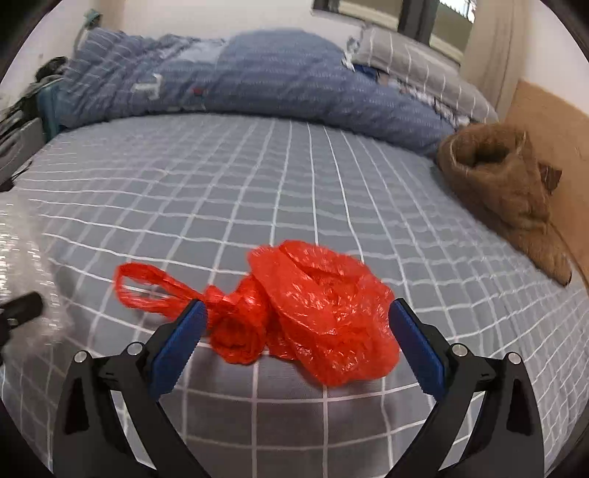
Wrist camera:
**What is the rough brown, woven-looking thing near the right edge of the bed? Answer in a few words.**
A burlap-like sack

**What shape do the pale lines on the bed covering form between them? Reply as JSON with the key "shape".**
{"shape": "rectangle"}

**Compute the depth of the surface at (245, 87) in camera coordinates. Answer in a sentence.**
The surface at (245, 87) sits about 20.1 inches away.

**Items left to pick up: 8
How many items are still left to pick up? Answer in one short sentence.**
There are 8 items left to pick up.

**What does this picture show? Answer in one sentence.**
A gripper with two black fingers and blue pads reaches towards a crumpled red plastic bag on a bed with a grey checked sheet, with bedding piled at the far end.

